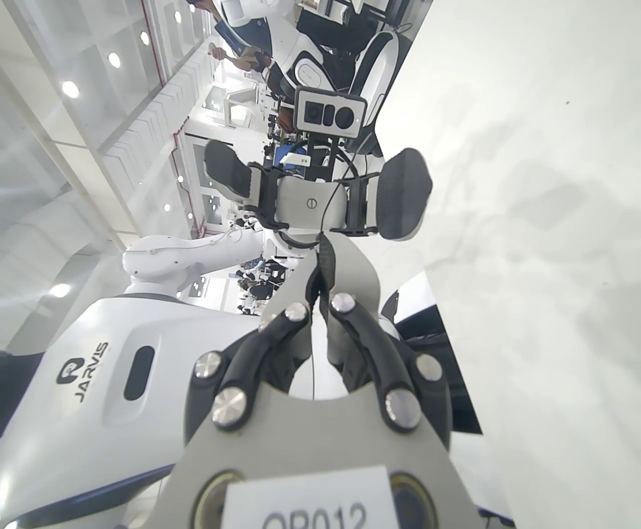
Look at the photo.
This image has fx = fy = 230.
Q1. Say the depth of the surface at (339, 308). In cm, please. Number only.
A1. 8.4

Q2. Say the depth of the surface at (545, 273). In cm, please. Number only.
A2. 17.8

Q3. Say the depth of the surface at (143, 217). In cm, please. Number only.
A3. 433.0

